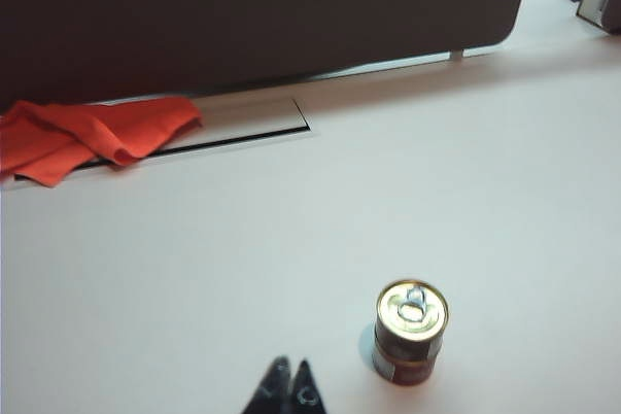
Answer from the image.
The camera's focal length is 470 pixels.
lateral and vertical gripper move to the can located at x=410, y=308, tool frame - right 0.062 metres and down 0.173 metres
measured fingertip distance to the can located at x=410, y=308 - 0.276 metres
